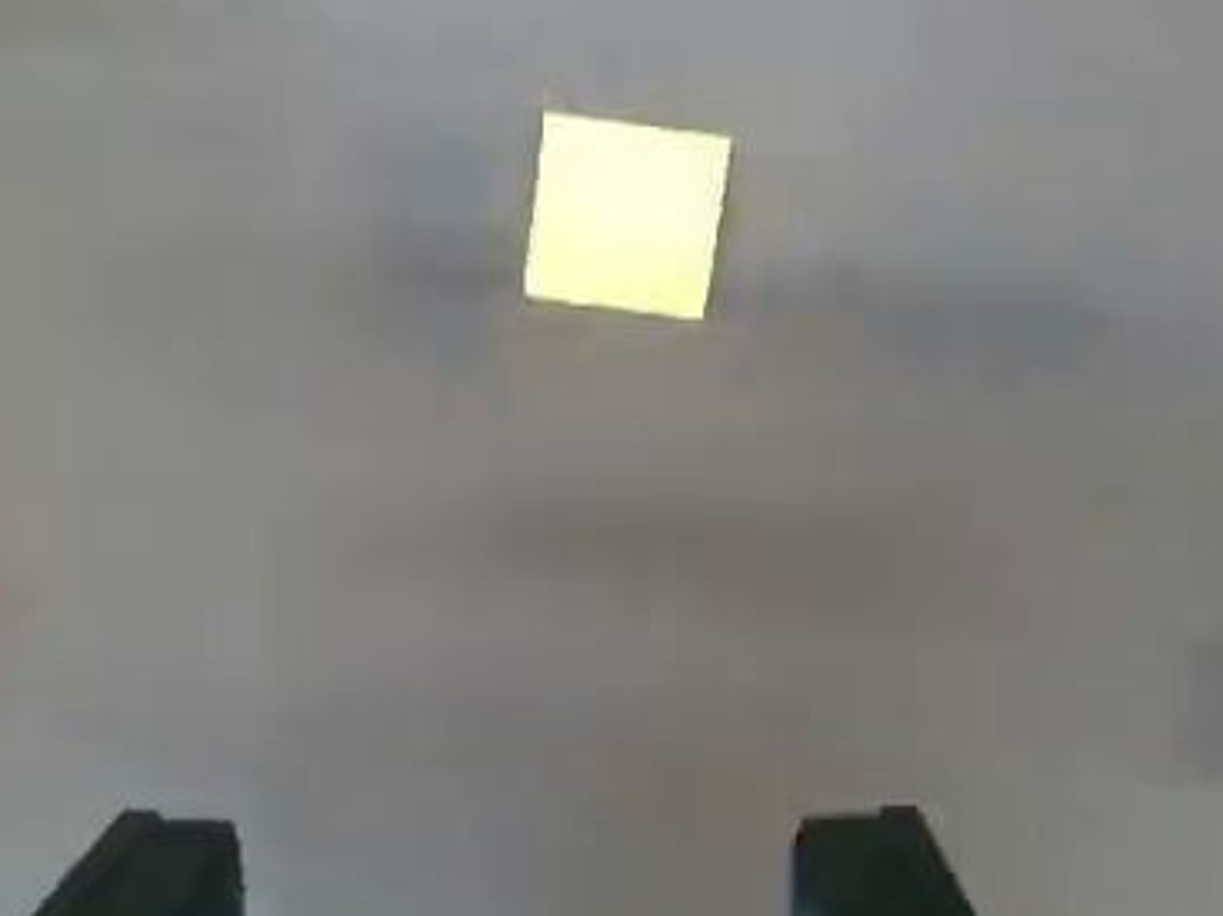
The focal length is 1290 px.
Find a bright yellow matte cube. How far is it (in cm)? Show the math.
Location: (631, 194)
Endpoints: (533, 204), (718, 228)
Span in pixels = √((718 - 533)² + (228 - 204)²) = 187 px
Physical span ≈ 6.1 cm
Depth = focal length × physical span / span in pixels = 1290 × 6.1 / 187 = 42.1 cm
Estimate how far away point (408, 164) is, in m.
0.48
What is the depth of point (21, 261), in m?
0.49
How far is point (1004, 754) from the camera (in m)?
0.53
